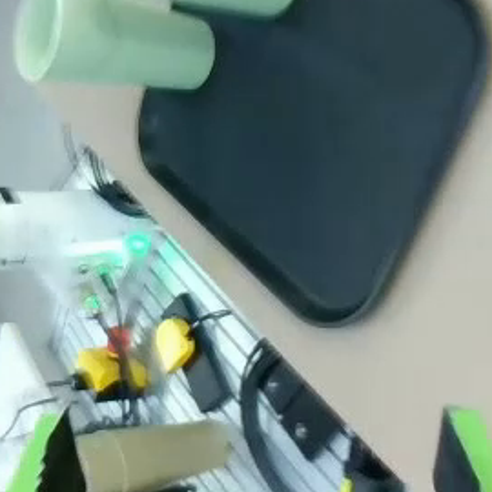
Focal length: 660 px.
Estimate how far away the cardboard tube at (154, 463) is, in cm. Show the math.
True span ≈ 7.6 cm
Opposite edges: (149, 426), (159, 489)
Span in pixels = sqrt((159 - 149)^2 + (489 - 426)^2) = 64 px
Depth = focal length * true span / span in pixels = 660 * 7.6 / 64 = 78.4 cm
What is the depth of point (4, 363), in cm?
124.5
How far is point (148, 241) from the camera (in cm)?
92.5
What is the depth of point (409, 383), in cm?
42.7
